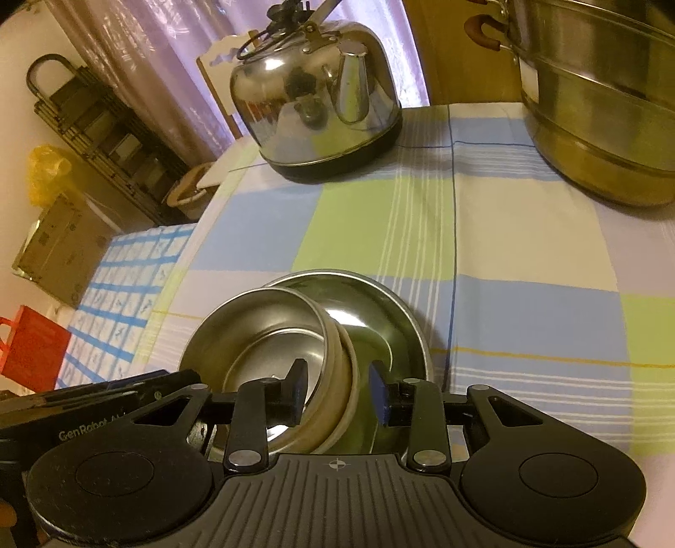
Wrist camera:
Query: Is the separation between pixel 346,400 and the camera under 10 cm?
Result: No
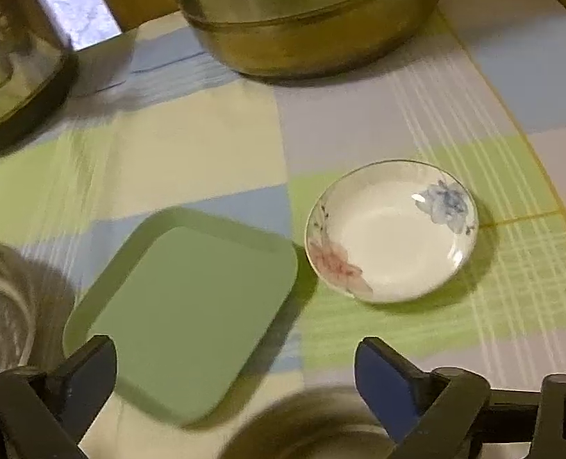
Query: Is the separation between pixel 237,361 and the camera under 20 cm?
Result: No
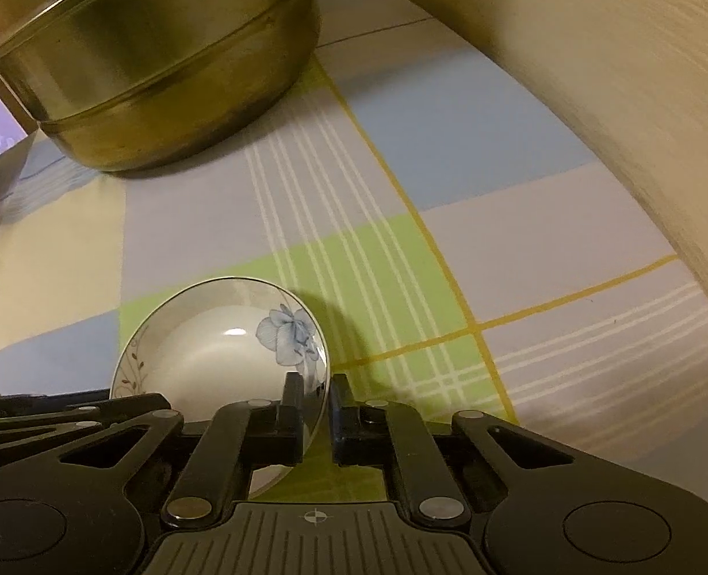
Query: Is the separation between pixel 180,8 and the camera under 40 cm?
Result: Yes
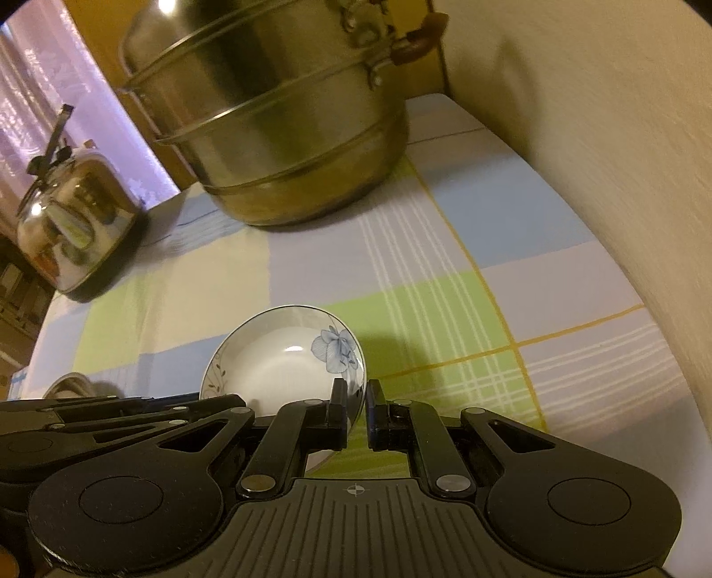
Query: Is the separation between pixel 563,411 and the camera under 10 cm?
Result: No
